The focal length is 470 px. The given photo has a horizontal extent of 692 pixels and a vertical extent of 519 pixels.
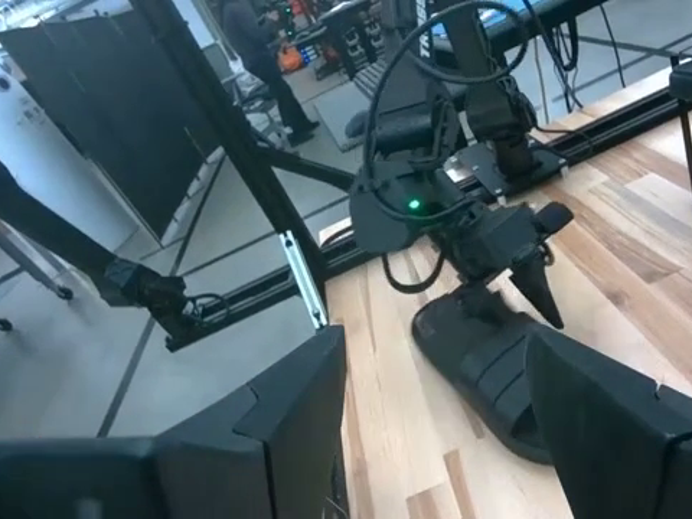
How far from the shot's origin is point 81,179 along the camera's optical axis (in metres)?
3.959

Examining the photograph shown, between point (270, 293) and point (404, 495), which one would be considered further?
point (270, 293)

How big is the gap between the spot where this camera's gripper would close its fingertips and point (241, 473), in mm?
65

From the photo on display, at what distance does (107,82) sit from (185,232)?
1.327 metres

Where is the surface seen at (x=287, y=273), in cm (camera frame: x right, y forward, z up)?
(-9.5, 79.8, -2.3)

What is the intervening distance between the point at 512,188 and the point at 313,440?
0.684 meters

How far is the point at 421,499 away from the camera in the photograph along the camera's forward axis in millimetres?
405

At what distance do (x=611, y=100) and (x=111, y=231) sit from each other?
4090 millimetres

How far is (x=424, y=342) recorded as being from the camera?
0.492m

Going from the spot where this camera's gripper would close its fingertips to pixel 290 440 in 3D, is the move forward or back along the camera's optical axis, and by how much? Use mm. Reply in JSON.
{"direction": "back", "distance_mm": 41}

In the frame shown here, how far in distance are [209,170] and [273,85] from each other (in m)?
1.323

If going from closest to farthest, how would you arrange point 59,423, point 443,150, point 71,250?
point 443,150, point 71,250, point 59,423

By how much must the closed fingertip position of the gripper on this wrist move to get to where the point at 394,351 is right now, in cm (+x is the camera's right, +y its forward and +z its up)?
(3.9, 46.2, -9.2)

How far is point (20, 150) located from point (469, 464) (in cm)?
422.2

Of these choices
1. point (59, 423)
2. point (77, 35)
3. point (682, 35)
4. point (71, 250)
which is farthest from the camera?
point (77, 35)

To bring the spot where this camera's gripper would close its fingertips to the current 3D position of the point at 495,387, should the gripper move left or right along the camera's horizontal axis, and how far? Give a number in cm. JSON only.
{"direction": "right", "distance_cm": 10.9}

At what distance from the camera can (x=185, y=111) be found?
15.886ft

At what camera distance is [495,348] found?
42.2 centimetres

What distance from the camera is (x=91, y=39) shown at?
12.811 feet

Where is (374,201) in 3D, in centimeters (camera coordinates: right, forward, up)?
(2.5, 39.5, 4.9)

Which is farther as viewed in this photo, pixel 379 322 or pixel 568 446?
pixel 379 322

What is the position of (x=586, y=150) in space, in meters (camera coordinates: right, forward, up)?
(0.380, 0.707, 0.172)

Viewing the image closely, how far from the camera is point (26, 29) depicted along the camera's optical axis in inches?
135.35

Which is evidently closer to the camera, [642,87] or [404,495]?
[404,495]

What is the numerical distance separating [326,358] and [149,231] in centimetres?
419.8

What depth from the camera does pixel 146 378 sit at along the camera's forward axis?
260.6cm

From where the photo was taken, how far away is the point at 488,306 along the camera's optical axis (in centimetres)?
43.2
